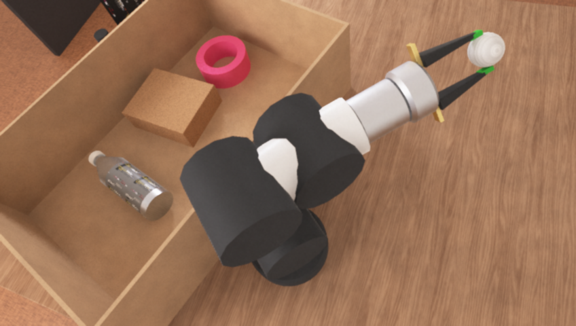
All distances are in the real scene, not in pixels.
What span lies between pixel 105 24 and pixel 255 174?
196.3 centimetres

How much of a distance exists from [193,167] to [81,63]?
0.45m

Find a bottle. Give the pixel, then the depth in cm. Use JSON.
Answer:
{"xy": [132, 185], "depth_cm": 69.1}

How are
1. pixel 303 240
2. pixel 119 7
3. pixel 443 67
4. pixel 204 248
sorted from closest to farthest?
1. pixel 303 240
2. pixel 204 248
3. pixel 443 67
4. pixel 119 7

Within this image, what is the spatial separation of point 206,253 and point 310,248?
187mm

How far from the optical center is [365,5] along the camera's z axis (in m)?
0.90

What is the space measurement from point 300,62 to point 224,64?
18.1 cm

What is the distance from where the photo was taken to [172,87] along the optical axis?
79.6 cm

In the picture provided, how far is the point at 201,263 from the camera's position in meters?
0.62

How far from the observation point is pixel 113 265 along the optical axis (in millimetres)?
692

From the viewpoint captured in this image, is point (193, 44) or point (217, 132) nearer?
point (217, 132)

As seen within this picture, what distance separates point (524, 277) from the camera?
0.58m

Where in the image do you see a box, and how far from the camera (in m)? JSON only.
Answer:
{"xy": [173, 106], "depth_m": 0.770}

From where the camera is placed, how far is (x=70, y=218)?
0.75 m

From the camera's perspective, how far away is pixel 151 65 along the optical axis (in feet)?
2.78

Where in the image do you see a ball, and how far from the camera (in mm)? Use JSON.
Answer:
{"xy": [486, 49], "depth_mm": 469}

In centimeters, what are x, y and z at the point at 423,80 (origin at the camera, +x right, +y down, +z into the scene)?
(16.2, -9.8, 45.3)

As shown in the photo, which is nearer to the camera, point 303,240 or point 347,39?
point 303,240

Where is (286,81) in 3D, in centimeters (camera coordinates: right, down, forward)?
(-0.4, -17.6, 82.6)

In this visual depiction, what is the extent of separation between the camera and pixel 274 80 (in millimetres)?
833
